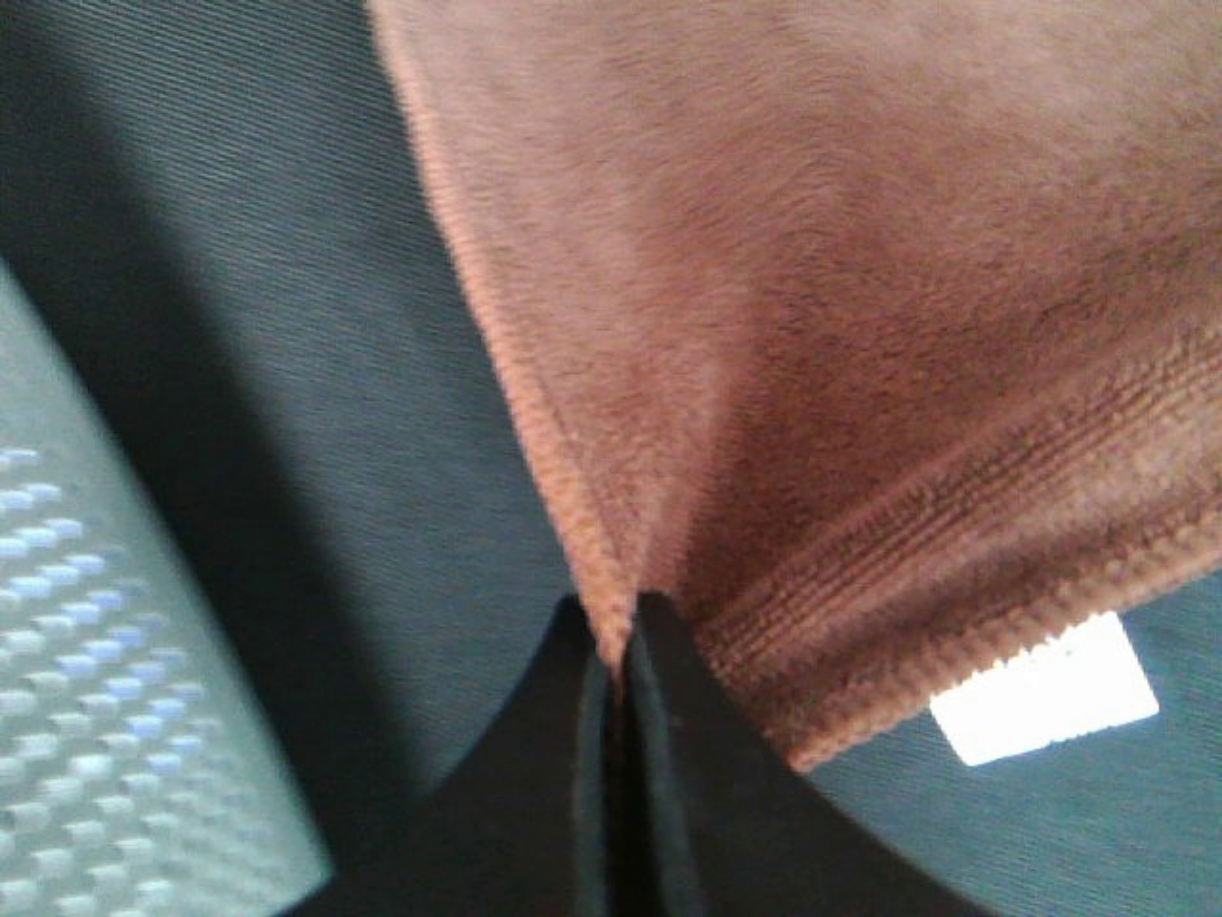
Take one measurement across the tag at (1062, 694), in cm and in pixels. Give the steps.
True span ≈ 5.5 cm
Edge pixels: (952, 748), (1137, 658)
Span in the image = √((1137 - 952)² + (748 - 658)²) = 206 px
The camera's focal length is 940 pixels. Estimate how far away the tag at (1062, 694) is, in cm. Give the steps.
Depth = focal length × true span / span in the image = 940 × 5.5 / 206 = 25.1 cm
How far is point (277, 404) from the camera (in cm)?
27.2
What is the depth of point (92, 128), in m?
0.269
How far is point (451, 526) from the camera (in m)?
0.271
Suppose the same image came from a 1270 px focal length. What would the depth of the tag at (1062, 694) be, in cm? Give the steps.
Depth = focal length × true span / span in the image = 1270 × 5.5 / 206 = 33.9 cm
